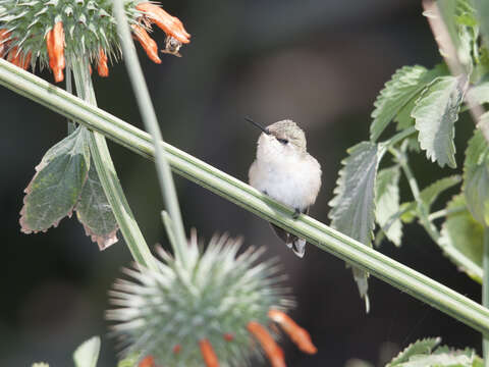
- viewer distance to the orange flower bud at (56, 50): 483 millimeters
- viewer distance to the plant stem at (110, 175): 469 millimeters
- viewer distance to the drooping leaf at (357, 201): 525 millimeters
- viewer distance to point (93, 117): 458 millimeters
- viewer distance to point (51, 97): 459 millimeters
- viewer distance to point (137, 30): 518 millimeters
